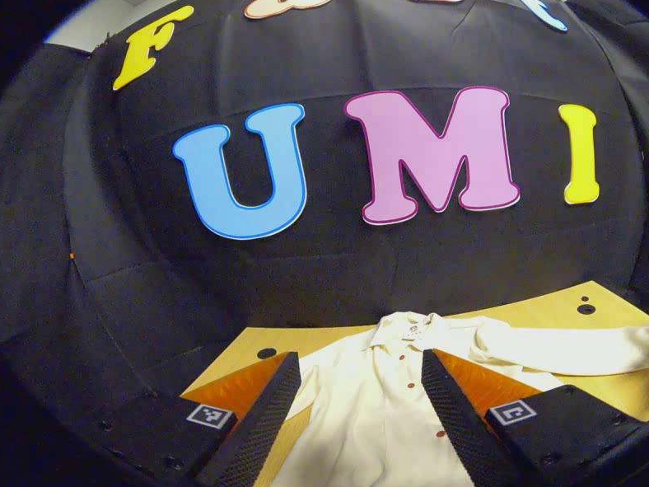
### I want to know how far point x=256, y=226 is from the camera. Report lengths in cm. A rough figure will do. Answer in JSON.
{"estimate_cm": 59}

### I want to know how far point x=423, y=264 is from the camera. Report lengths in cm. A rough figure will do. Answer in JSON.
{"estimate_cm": 57}

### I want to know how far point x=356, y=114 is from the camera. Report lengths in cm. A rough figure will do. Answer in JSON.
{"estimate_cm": 46}

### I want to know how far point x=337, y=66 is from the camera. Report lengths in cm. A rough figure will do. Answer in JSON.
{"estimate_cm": 42}

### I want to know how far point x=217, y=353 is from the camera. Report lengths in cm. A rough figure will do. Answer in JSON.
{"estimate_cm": 82}

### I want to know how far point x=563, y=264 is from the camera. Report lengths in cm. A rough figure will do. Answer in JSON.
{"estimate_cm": 50}

